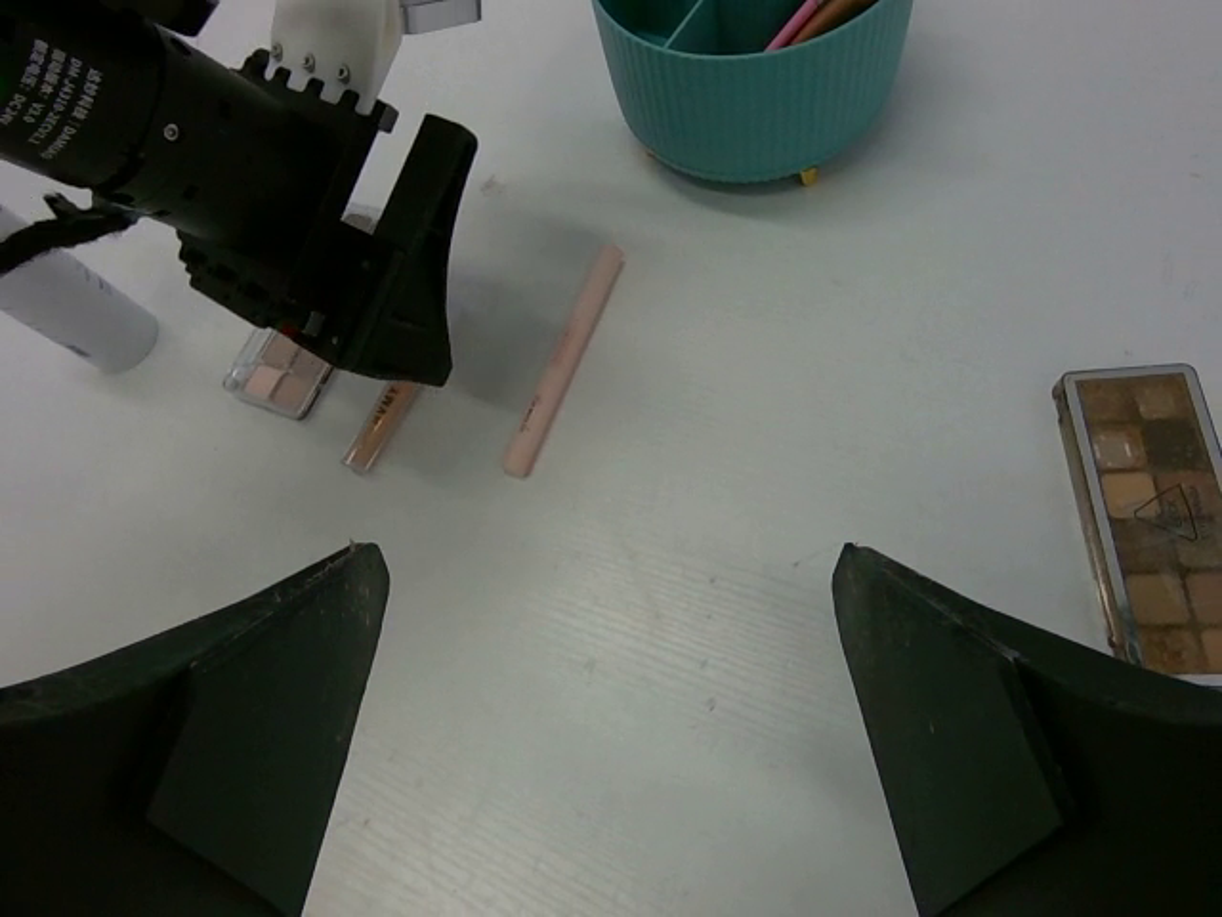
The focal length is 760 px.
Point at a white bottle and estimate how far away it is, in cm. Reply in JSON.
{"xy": [52, 295], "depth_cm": 38.0}
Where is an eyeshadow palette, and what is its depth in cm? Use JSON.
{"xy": [277, 377], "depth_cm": 40.5}
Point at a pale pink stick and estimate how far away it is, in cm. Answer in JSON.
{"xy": [592, 300], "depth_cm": 38.5}
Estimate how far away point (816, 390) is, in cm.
34.6
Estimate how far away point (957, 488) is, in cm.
31.6
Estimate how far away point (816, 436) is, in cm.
33.8
